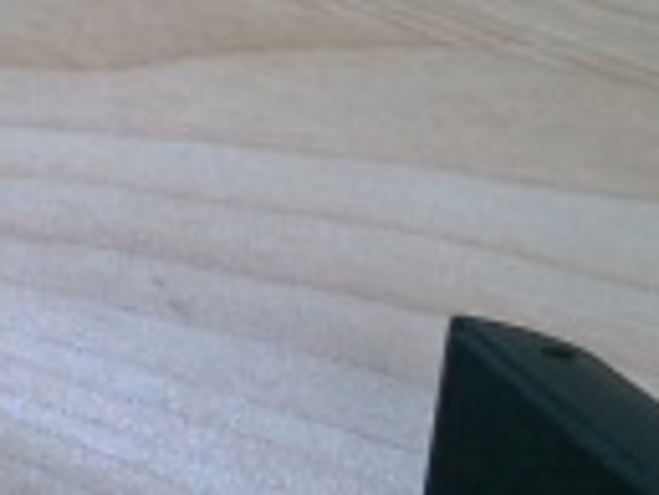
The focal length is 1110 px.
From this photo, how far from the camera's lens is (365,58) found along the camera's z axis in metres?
0.17

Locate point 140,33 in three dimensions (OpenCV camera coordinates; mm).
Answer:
(-28, -32, 168)

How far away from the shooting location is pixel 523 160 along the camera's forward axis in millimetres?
158

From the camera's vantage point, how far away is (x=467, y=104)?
16.2 cm

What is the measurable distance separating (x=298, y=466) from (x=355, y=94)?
2.23 inches

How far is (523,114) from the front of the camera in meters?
0.16

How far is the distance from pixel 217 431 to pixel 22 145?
0.169 feet

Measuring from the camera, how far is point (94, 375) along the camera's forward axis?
0.14 m

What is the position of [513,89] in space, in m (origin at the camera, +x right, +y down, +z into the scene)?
(0.023, -0.021, 0.164)

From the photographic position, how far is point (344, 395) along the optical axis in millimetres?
136

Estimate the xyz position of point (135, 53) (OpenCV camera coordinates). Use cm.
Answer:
(-2.9, -2.9, 16.5)

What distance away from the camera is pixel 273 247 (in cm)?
14.7

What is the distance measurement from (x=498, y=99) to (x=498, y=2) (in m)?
0.02

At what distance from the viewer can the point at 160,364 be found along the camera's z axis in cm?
13.6

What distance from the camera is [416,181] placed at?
15.5 centimetres
